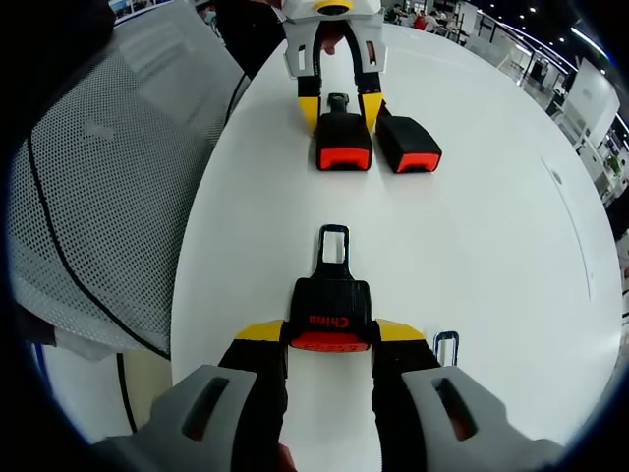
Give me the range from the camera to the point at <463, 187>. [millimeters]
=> 193 millimeters.
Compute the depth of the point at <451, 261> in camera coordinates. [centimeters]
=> 15.6 centimeters.
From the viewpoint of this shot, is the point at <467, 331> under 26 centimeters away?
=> Yes.
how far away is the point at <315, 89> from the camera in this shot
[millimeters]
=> 170 millimeters.
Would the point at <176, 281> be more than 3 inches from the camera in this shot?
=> Yes.
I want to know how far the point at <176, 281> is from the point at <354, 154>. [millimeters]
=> 195 millimeters.
